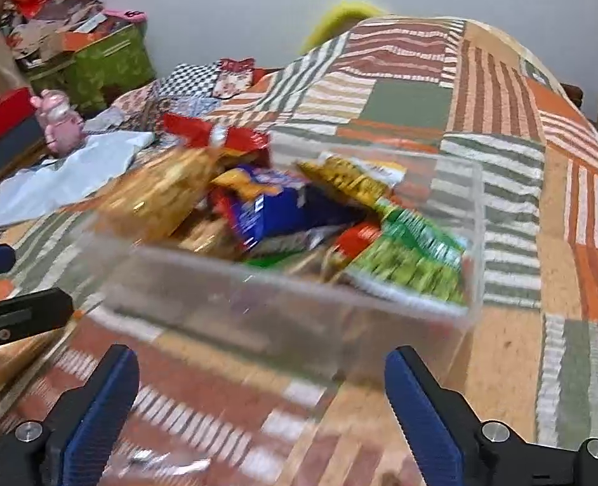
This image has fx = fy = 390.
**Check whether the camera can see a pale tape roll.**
No.

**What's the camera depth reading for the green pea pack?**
Roughly 17.6 centimeters.

